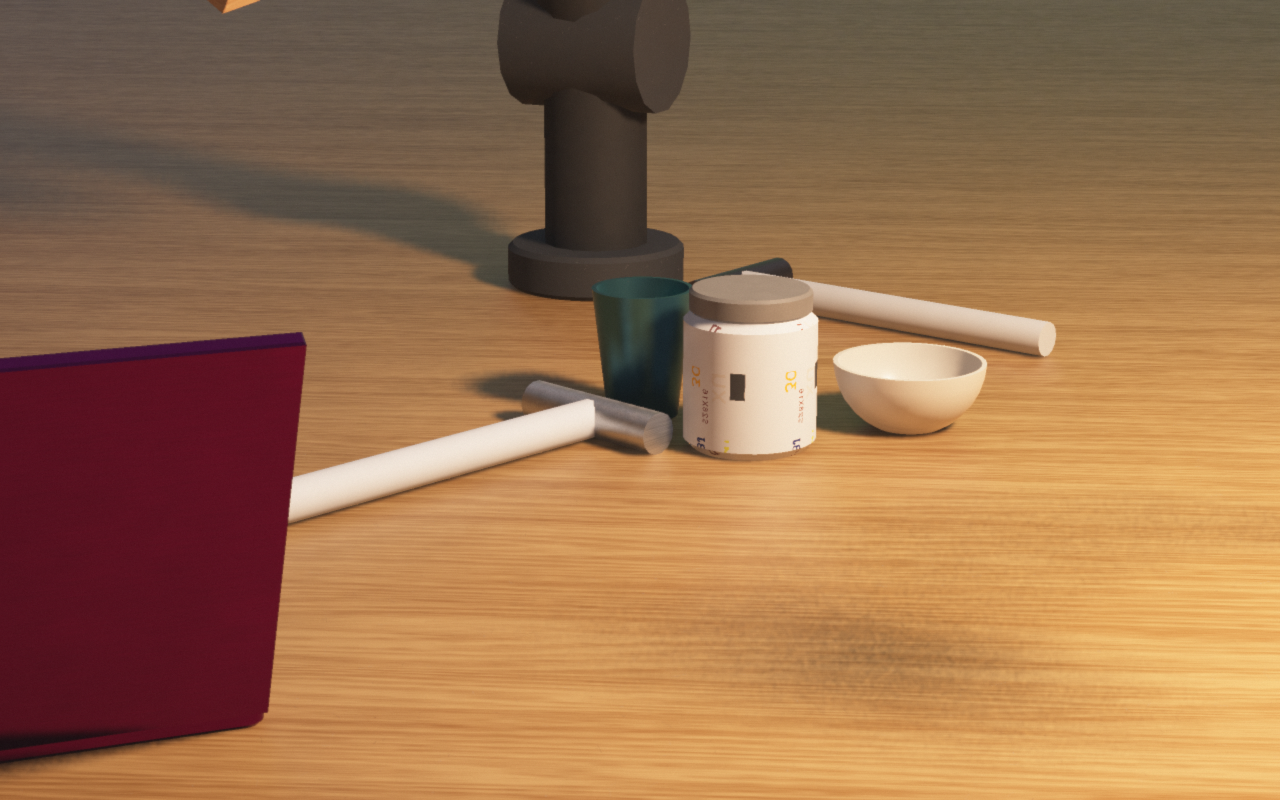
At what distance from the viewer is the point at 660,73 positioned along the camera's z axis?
1.884 m

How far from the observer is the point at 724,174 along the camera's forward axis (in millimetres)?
2442

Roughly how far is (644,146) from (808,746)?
0.929m

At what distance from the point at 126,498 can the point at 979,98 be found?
6.992 feet

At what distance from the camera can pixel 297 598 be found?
48.87 inches

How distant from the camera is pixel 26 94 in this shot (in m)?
2.981

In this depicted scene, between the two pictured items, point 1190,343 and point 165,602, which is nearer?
point 165,602

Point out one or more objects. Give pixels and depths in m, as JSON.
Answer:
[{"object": "hammer", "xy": [916, 314], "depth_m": 1.774}]

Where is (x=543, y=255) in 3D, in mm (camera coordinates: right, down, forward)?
(-76, -114, 1896)

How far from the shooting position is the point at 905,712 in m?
1.097

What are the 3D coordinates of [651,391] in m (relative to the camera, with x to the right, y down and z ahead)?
(0.007, -0.005, 1.551)

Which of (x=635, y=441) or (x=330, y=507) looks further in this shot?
(x=635, y=441)

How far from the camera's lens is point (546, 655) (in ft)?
3.821

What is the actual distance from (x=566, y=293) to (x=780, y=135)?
845 mm

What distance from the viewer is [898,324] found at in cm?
178.6

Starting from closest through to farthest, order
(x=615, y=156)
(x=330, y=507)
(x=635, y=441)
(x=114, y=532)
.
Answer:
1. (x=114, y=532)
2. (x=330, y=507)
3. (x=635, y=441)
4. (x=615, y=156)

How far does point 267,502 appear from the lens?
38.82 inches

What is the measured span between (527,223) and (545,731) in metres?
1.164
